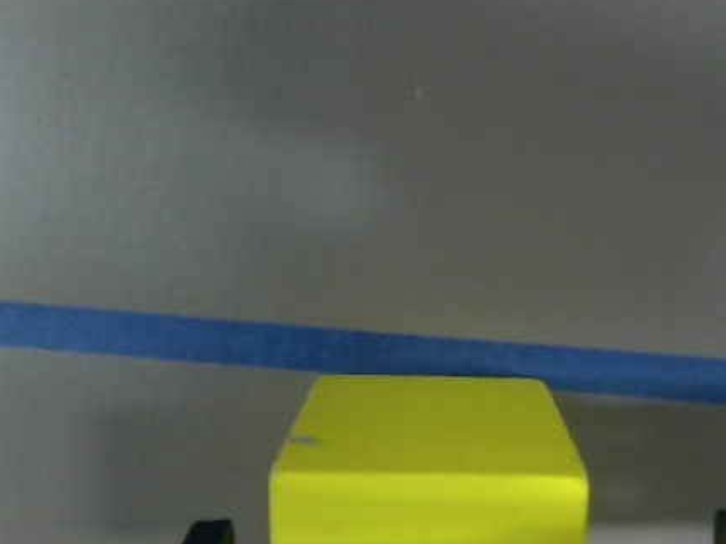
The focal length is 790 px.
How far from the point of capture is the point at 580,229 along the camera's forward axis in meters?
0.165

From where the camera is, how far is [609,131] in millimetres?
161

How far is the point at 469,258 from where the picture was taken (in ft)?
0.551

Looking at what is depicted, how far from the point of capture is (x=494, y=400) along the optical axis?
156 millimetres

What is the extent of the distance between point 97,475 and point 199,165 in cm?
7.4

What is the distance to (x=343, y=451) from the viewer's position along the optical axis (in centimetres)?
13.2

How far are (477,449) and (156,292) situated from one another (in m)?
0.081

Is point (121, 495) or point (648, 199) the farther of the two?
point (121, 495)

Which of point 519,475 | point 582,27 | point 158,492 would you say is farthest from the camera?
point 158,492

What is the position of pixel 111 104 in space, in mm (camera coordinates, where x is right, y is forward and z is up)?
(-53, 168, 35)

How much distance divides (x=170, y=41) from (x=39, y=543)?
0.385 feet

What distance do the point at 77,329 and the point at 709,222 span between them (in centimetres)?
13.9

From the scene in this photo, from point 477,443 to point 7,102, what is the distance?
0.395ft

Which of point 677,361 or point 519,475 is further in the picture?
point 677,361

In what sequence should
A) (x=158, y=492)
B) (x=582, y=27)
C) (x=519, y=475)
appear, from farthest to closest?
(x=158, y=492)
(x=582, y=27)
(x=519, y=475)

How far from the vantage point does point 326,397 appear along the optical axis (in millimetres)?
158

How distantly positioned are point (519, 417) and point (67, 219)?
10.4 centimetres

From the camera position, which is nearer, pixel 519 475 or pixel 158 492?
pixel 519 475

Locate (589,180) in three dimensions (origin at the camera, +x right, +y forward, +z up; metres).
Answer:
(0.048, 0.163, 0.019)

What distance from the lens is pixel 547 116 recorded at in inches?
6.36

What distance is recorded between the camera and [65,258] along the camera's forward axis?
175 millimetres

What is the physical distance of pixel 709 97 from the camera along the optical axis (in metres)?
0.158

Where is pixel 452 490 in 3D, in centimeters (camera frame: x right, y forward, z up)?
(1.4, 12.2, -3.4)
